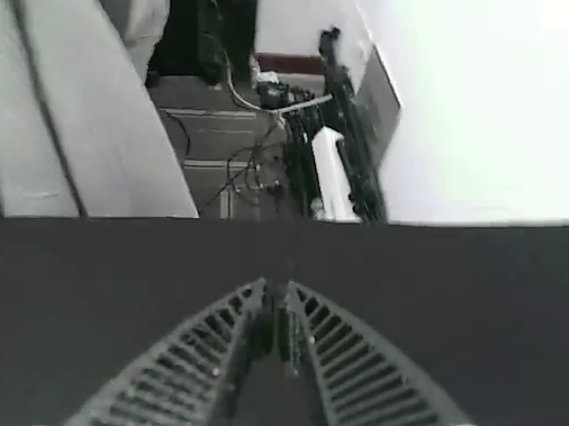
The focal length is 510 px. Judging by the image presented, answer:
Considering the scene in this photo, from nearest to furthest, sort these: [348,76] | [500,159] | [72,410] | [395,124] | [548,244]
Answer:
[72,410] → [548,244] → [500,159] → [395,124] → [348,76]

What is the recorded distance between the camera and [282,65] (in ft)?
6.061

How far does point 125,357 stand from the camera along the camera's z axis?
1.272 feet

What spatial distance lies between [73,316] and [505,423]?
13.40 inches

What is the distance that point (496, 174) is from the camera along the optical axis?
0.817 meters

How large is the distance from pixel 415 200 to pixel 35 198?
2.620ft

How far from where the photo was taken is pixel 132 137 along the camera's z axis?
578 millimetres

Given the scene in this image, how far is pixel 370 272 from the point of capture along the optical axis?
0.457 metres

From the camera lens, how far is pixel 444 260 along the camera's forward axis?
18.71 inches

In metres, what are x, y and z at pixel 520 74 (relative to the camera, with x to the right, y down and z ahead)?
(0.354, -0.208, 0.752)

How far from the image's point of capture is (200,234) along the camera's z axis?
465 mm

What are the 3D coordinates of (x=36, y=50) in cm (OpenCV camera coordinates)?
(-21.7, -14.3, 45.5)

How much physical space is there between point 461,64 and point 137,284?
2.431ft

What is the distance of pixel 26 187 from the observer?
0.537 m

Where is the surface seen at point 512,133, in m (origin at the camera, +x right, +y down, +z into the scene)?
(0.351, -0.123, 0.774)

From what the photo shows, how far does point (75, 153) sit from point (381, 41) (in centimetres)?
97.1

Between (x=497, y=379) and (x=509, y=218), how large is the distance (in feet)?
1.441

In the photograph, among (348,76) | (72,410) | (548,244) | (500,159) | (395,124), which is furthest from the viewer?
(348,76)

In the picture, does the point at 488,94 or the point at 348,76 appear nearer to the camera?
the point at 488,94

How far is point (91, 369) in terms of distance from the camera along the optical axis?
38.0 cm

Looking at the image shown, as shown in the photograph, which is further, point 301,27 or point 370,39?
point 301,27

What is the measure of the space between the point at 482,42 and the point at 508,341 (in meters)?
0.594

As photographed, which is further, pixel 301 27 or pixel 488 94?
pixel 301 27
